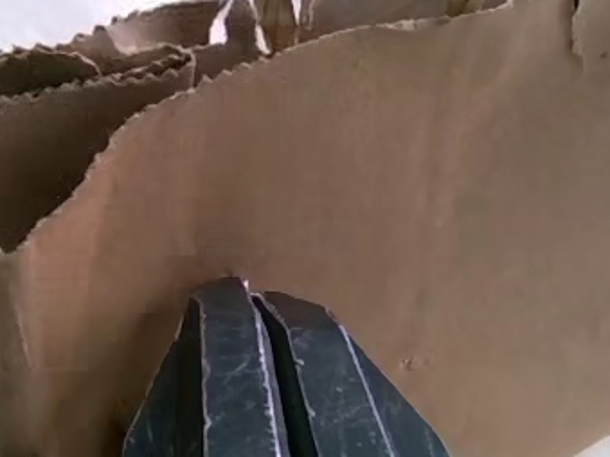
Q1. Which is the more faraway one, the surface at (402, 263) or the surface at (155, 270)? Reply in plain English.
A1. Between the surface at (402, 263) and the surface at (155, 270), the one lying at greater depth is the surface at (402, 263).

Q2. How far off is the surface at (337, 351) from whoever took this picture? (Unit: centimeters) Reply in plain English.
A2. The distance from the camera to the surface at (337, 351) is 7.7 centimetres.

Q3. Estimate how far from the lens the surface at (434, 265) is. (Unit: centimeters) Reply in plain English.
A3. Relative to the camera, the surface at (434, 265) sits at a depth of 11.6 centimetres.

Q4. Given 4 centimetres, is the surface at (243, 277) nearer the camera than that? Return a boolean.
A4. false

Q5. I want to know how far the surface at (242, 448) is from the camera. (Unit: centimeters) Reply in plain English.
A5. The distance between the lens and the surface at (242, 448) is 6.2 centimetres.

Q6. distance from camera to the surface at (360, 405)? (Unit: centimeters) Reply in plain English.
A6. In this image, the depth of the surface at (360, 405) is roughly 7.0 centimetres.

